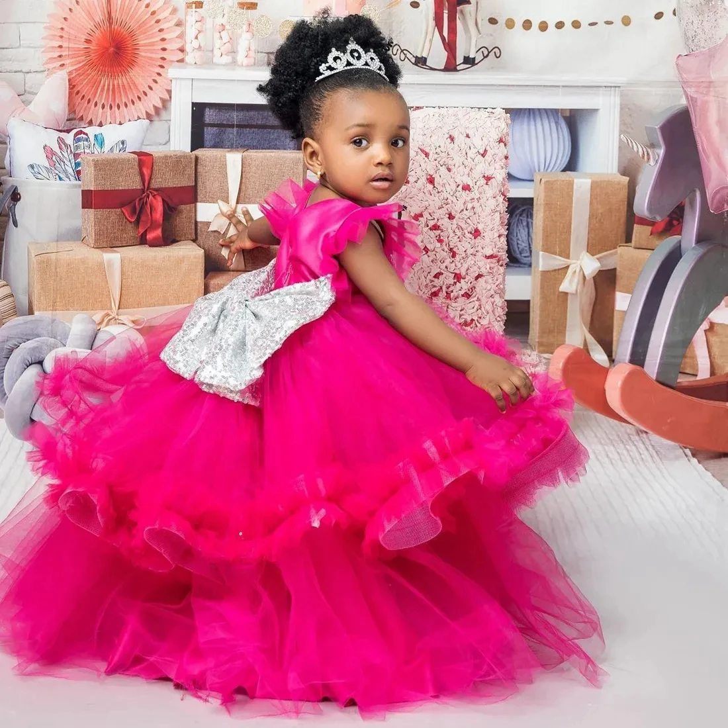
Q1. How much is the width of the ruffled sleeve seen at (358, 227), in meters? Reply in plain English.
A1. The ruffled sleeve seen at (358, 227) has a width of 0.13 m.

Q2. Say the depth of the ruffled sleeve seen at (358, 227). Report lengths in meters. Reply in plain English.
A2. The ruffled sleeve seen at (358, 227) appears at a camera distance of 1.85 m.

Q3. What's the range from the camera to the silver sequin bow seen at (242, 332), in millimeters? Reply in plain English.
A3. In camera coordinates, the silver sequin bow seen at (242, 332) has a depth of 1843 mm.

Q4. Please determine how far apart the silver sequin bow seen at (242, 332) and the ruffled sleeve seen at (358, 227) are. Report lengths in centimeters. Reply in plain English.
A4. As the crow flies, the silver sequin bow seen at (242, 332) to the ruffled sleeve seen at (358, 227) is 21 cm.

